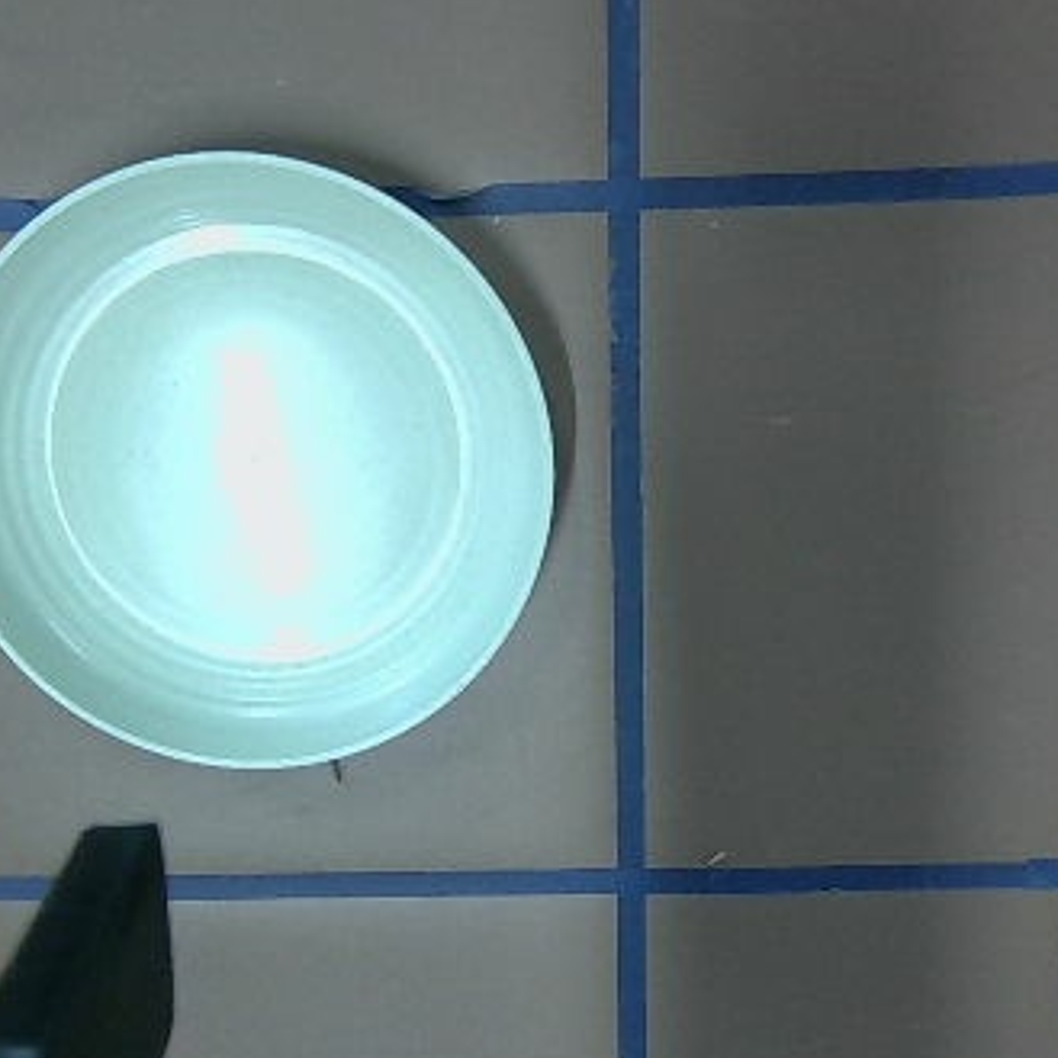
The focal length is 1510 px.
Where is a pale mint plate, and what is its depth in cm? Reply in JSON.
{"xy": [242, 448], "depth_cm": 48.5}
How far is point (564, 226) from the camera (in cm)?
47.0
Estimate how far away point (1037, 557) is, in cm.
49.1
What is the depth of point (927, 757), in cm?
51.0
